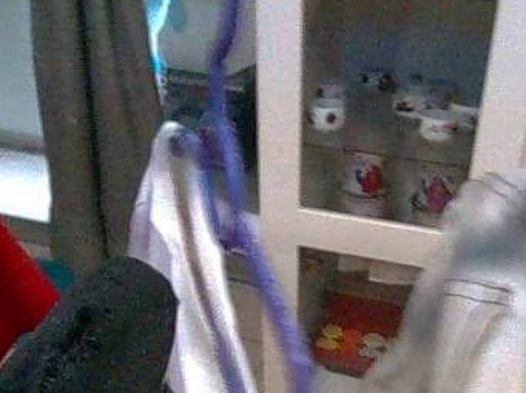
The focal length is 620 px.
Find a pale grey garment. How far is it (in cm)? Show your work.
Location: (94, 79)
Edge pixels: (42, 112), (157, 102)
Size in pixels = √((157 − 42)² + (112 − 102)²) = 115 px
Physical size ≈ 22.0 cm
Depth = focal length × physical size / size in pixels = 620 × 22.0 / 115 = 118.6 cm
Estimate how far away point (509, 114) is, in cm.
77.9
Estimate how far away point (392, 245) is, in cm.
90.6
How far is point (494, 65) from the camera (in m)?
0.758
